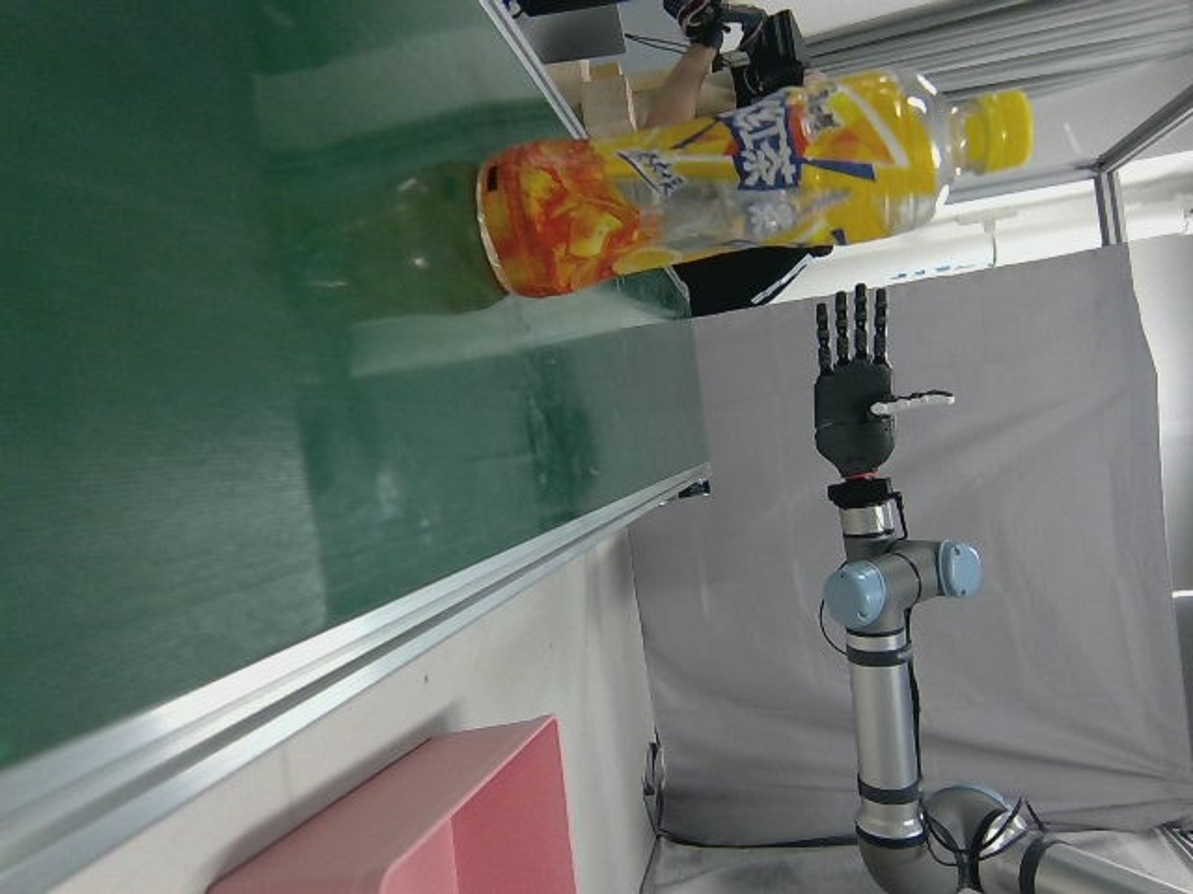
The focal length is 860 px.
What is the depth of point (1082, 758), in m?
1.491
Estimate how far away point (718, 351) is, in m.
1.603
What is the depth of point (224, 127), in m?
0.194
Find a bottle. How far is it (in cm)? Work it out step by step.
Location: (847, 159)
Endpoints: (744, 108), (768, 244)
Size in the image = √((768 - 744)² + (244 - 108)²) = 138 px
Real size ≈ 5.7 cm
Depth = focal length · real size / size in the image = 860 · 5.7 / 138 = 35.5 cm
